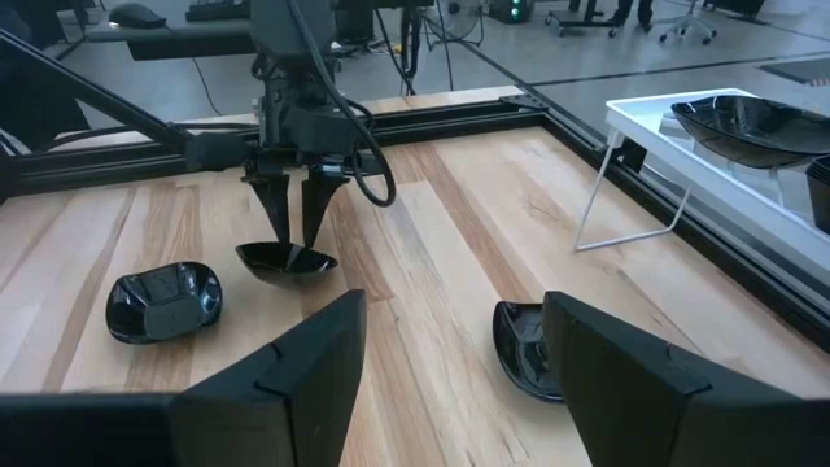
How would the gripper need to translate, in its own coordinates, for its tips to touch the glossy black mini plate at [516, 317], in centimeters? Tell me briefly.
Answer: Travel 7 cm right, 12 cm down and 20 cm forward.
